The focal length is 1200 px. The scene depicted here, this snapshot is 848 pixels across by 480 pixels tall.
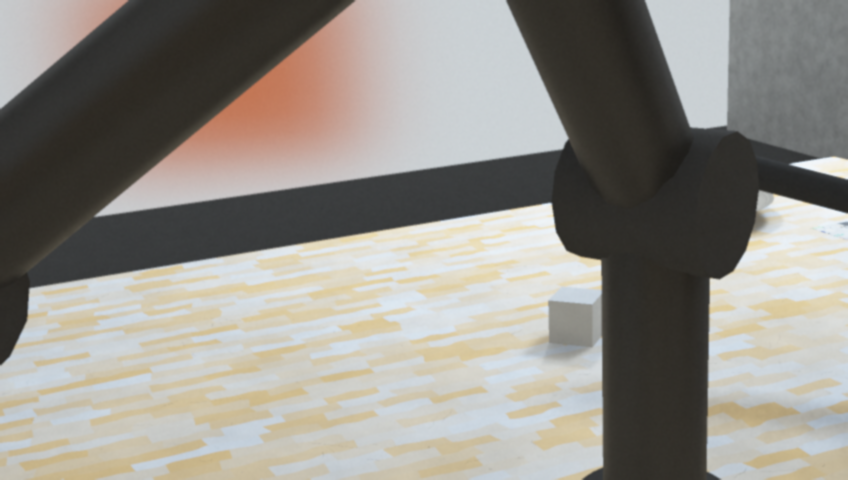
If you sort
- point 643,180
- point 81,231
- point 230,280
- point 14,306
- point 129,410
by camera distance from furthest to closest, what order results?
point 81,231
point 230,280
point 129,410
point 643,180
point 14,306

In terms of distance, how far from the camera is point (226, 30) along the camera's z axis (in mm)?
387

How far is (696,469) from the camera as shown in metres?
0.545

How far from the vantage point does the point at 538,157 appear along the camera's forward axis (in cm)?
577.1

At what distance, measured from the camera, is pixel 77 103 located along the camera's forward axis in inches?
15.38

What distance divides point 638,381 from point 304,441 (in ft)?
0.865

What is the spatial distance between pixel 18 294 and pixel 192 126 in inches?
3.49

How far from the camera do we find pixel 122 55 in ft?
1.275

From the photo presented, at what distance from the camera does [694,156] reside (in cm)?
49.1

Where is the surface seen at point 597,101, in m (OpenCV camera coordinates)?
(0.066, -0.053, 0.461)

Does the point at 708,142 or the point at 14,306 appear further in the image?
the point at 708,142

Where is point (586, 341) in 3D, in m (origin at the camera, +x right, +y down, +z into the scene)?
(0.115, 0.072, 0.852)

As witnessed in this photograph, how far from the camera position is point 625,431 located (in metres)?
0.541

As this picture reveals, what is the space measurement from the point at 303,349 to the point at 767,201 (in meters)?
0.503

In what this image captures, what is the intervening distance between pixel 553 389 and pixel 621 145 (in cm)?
33.6

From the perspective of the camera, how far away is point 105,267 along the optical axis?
434.1 centimetres

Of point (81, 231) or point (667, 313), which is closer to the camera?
point (667, 313)

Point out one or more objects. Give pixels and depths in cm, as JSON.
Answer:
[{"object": "block", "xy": [575, 316], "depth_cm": 85.0}]
